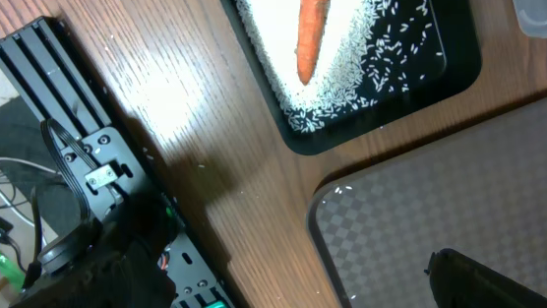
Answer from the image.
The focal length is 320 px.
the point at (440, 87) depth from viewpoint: 12.0 in
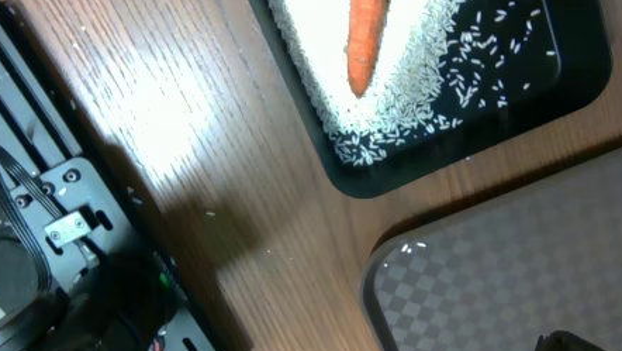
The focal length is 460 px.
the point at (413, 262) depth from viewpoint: 13.7 in
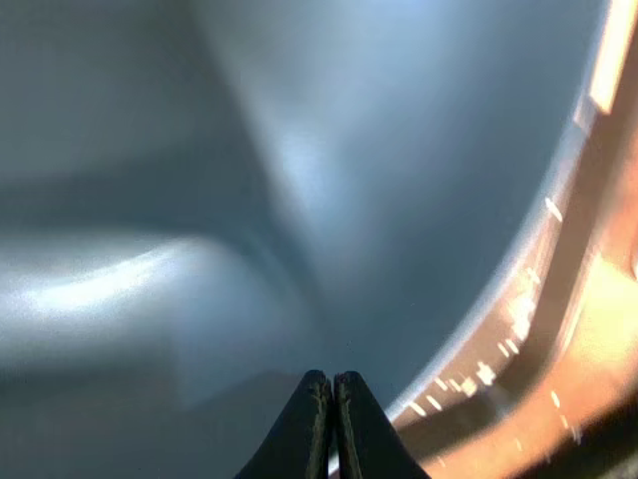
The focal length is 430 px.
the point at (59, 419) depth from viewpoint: 4.5 in
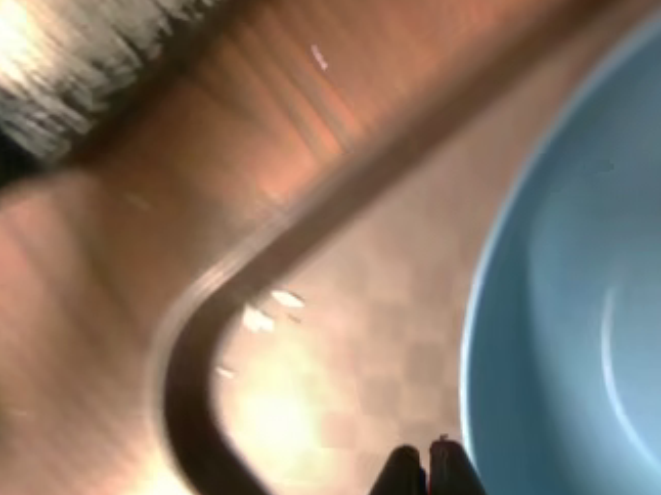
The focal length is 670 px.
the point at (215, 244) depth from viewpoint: 8.2 in
